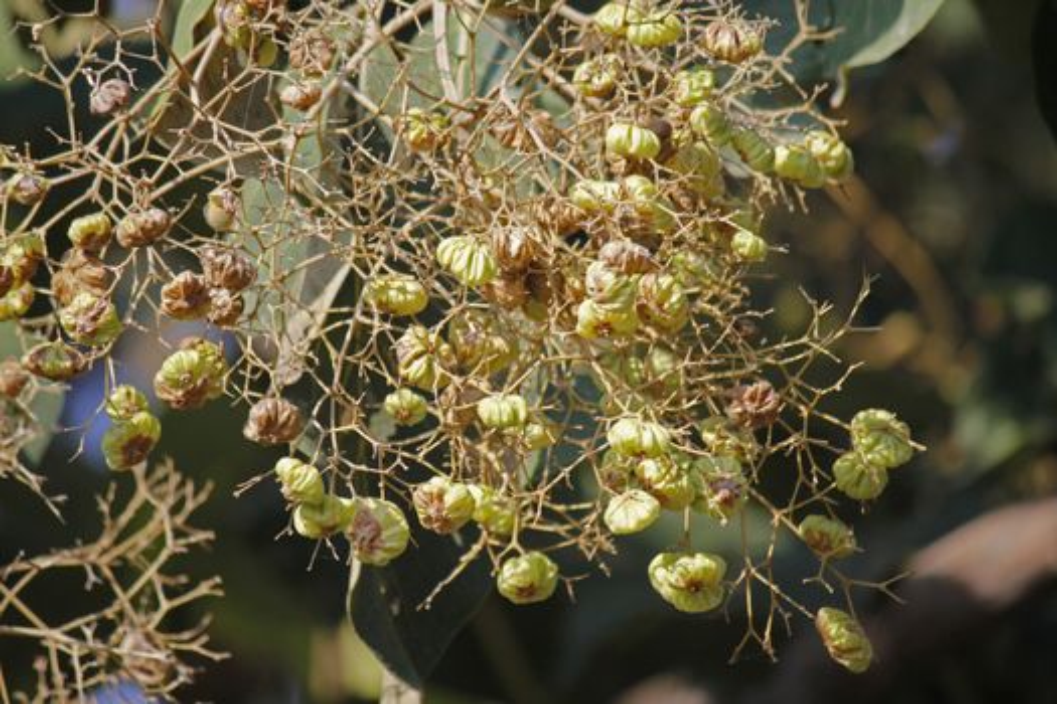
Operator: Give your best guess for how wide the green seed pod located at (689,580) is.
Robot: about 2.4 cm
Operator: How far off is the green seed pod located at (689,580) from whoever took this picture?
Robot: about 90.5 cm
